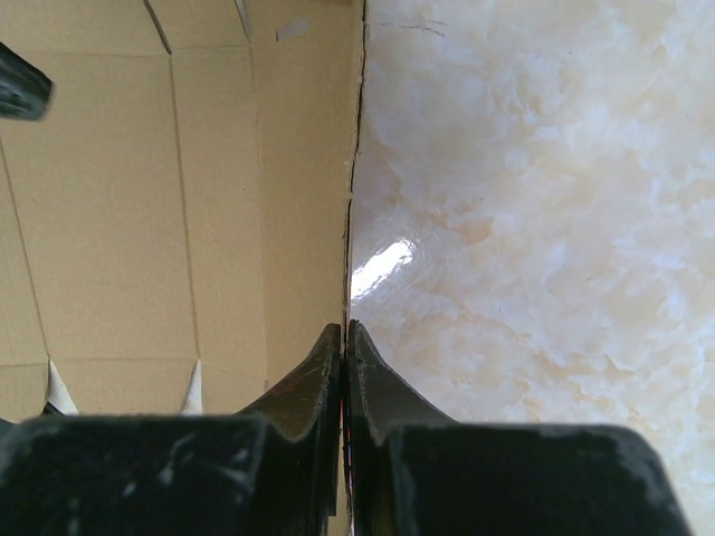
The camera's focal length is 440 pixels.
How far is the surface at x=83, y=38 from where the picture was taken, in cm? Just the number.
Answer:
21.0
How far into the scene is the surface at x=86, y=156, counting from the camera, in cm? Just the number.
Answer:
22.7
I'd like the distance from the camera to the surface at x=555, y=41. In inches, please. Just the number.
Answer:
9.0
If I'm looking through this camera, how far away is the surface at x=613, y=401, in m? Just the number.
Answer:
0.297
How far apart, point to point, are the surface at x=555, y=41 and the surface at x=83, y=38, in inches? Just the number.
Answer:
9.4
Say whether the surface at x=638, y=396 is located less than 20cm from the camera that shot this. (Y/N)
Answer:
N
